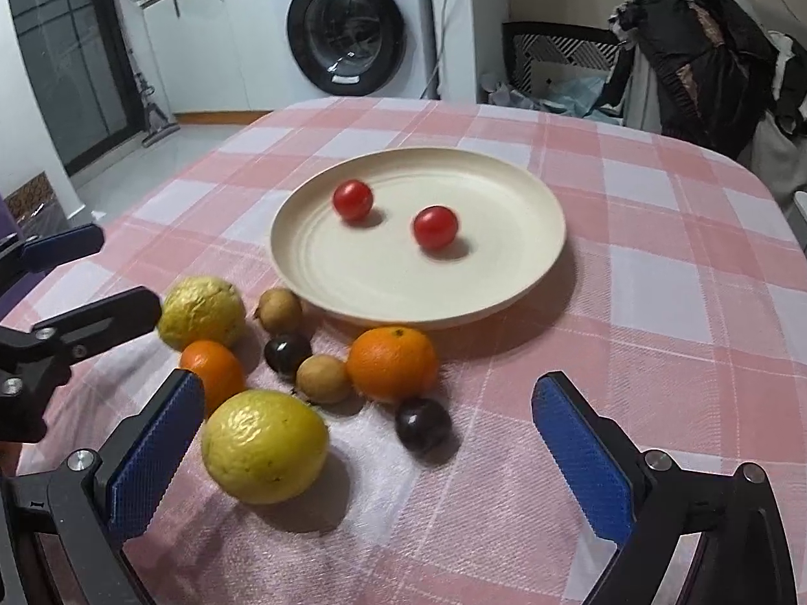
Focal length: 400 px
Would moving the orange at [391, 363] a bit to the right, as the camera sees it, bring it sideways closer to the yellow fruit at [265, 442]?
no

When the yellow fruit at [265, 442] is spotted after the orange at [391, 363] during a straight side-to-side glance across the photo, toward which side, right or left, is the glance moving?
left

